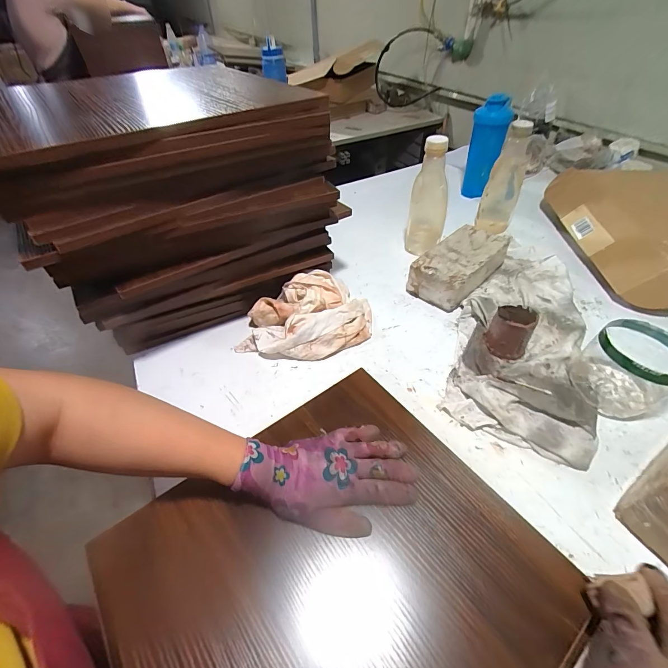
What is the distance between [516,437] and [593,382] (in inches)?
6.17

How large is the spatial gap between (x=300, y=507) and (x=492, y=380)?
0.308m

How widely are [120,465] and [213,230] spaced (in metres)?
0.295

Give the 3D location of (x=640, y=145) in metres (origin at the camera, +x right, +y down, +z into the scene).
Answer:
(0.826, -0.507, 0.919)

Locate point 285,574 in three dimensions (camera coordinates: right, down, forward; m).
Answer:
(-0.047, 0.235, 0.333)

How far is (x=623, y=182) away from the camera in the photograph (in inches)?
27.62

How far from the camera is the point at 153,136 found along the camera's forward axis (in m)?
0.348

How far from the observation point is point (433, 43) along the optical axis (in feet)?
4.104

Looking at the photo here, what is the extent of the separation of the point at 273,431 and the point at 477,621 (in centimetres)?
28.0

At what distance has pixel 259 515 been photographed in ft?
1.206

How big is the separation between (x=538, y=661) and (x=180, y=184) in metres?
0.574

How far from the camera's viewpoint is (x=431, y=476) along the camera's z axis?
1.284ft

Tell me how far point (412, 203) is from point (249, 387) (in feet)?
1.627

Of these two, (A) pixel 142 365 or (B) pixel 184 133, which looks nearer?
(B) pixel 184 133

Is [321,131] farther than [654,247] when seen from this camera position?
No

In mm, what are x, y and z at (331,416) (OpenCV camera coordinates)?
(-3, 109, 450)

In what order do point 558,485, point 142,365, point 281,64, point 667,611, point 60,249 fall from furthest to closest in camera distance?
point 281,64 > point 142,365 > point 558,485 > point 60,249 > point 667,611

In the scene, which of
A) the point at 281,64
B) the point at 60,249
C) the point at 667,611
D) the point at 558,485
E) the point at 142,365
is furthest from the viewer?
the point at 281,64

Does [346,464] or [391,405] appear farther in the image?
[391,405]

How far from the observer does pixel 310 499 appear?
13.71 inches

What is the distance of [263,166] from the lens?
43.2cm

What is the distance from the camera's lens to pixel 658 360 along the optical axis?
0.440m

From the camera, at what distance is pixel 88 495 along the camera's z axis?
4.325 feet
